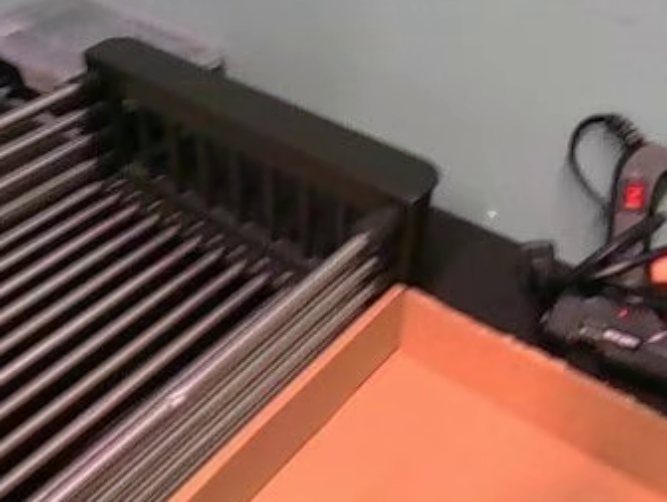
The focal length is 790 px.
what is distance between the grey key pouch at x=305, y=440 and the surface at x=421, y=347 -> I can't see the grey key pouch here.
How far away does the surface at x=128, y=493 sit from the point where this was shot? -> I'd say 25.8 cm.
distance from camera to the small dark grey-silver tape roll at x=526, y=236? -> I can't find the small dark grey-silver tape roll in this picture.
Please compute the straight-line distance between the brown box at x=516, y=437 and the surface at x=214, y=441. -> roughly 13.8 cm
